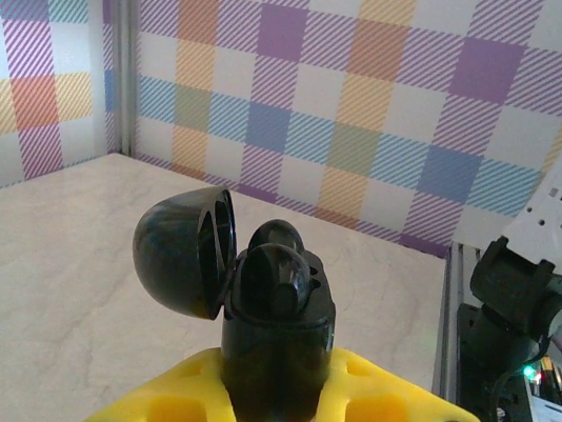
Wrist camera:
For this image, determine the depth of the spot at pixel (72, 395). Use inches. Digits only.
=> 14.0
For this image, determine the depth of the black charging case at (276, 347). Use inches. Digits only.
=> 2.6
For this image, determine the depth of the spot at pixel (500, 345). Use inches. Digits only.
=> 17.3
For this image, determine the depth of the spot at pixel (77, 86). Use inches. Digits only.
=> 31.6
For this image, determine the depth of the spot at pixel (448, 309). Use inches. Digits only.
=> 22.4
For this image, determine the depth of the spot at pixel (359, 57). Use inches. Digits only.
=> 28.5
